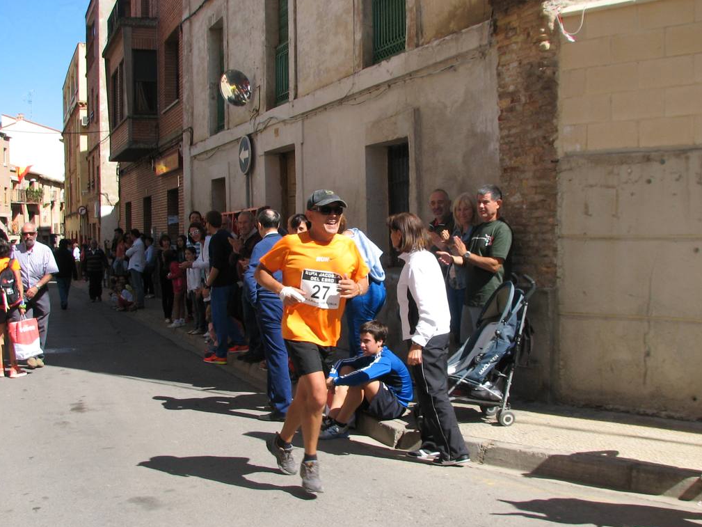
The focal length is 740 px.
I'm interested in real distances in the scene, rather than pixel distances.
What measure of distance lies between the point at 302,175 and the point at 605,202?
22.1ft

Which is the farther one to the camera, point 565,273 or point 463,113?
point 463,113

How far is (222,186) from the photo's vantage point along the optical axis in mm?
17060

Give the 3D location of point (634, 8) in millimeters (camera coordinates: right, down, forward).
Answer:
(2482, -2232, 6499)

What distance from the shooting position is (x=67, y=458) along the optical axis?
570 centimetres

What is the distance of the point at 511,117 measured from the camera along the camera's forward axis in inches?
287

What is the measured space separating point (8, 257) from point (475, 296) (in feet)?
19.6

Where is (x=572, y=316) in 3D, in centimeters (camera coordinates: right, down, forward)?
(204, 49, 684)

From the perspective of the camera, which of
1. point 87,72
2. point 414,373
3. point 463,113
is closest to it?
point 414,373

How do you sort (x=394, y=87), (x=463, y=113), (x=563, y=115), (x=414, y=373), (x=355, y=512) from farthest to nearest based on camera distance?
(x=394, y=87)
(x=463, y=113)
(x=563, y=115)
(x=414, y=373)
(x=355, y=512)

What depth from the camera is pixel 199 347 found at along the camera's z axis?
1164 centimetres

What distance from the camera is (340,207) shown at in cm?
490

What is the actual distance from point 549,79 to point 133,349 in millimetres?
7714

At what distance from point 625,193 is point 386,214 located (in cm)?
443

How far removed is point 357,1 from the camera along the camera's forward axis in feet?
34.8

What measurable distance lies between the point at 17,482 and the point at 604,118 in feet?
18.3

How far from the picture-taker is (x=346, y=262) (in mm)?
4996

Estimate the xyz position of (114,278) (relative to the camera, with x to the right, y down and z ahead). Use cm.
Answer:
(-624, 40, 1964)

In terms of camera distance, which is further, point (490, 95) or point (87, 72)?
point (87, 72)

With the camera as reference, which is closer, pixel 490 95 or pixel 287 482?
pixel 287 482

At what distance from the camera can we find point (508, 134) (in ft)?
24.0

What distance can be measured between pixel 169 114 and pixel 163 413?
14.9 metres

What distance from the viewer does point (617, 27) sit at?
6.59 metres
